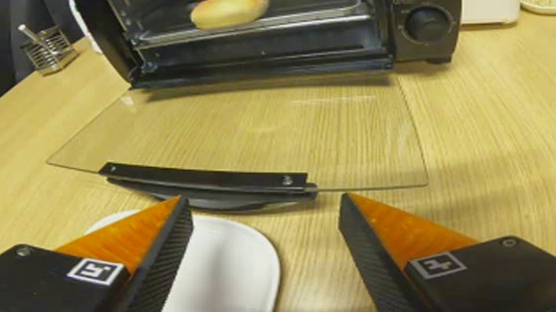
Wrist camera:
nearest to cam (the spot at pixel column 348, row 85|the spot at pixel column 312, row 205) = The spot at pixel column 312, row 205
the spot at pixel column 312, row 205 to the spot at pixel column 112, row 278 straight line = 5.6 inches
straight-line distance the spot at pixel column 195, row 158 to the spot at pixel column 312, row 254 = 5.5 inches
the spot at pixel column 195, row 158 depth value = 10.5 inches
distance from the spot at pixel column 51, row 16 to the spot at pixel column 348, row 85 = 51.0 inches
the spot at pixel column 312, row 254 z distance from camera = 7.0 inches
